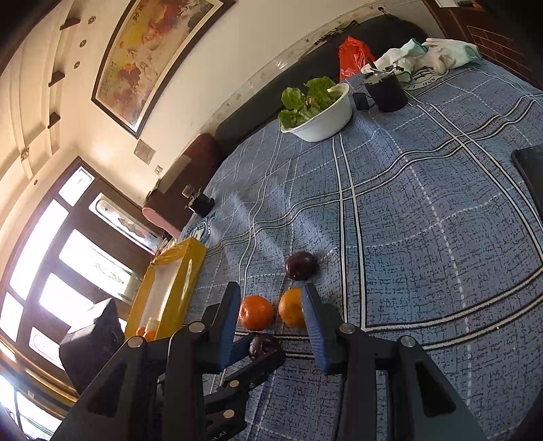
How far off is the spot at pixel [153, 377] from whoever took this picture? The spot at pixel [153, 377] appears at a camera distance of 2.4 in.
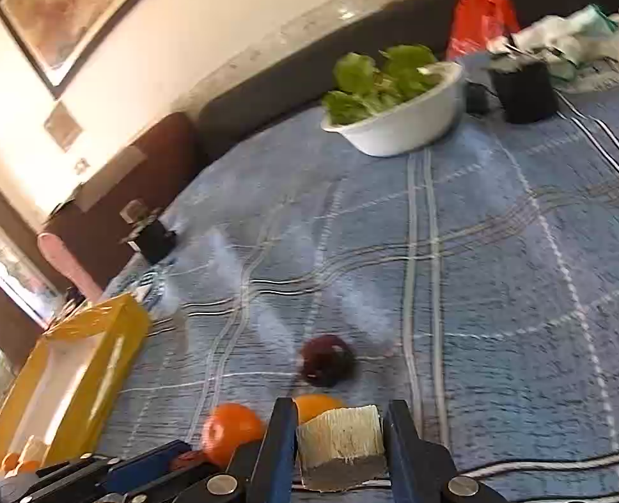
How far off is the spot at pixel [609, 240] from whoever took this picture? The spot at pixel [609, 240] appears at a camera distance of 6.4 in.
